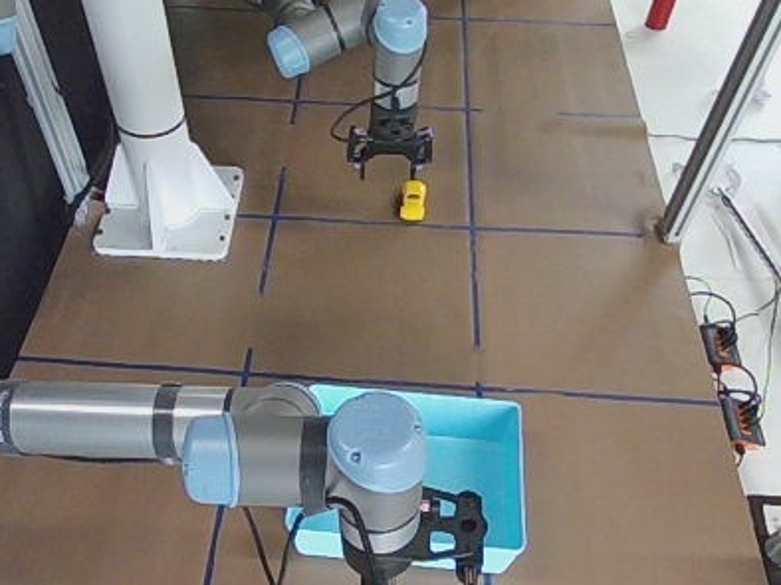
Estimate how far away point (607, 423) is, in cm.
119.9
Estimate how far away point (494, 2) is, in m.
1.971
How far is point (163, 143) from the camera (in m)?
1.296
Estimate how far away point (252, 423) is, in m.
0.585
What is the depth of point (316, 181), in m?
1.551
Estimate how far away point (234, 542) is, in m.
1.074
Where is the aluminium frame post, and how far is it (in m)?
(722, 139), 1.244 m
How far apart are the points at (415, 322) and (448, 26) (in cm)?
103.1
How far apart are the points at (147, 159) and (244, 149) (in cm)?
33.6
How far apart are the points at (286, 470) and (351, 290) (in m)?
0.839
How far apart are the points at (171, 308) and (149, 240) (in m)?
0.168
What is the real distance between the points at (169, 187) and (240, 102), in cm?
46.1
